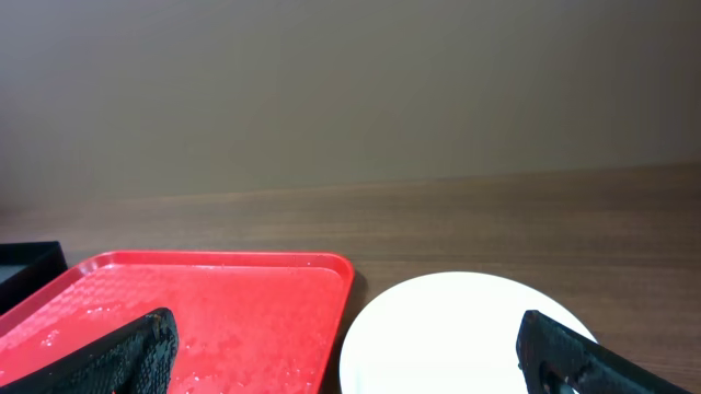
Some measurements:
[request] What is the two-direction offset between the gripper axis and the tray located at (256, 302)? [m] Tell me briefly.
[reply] Go 0.10 m left and 0.19 m down.
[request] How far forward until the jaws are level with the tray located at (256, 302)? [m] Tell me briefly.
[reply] 0.23 m more.
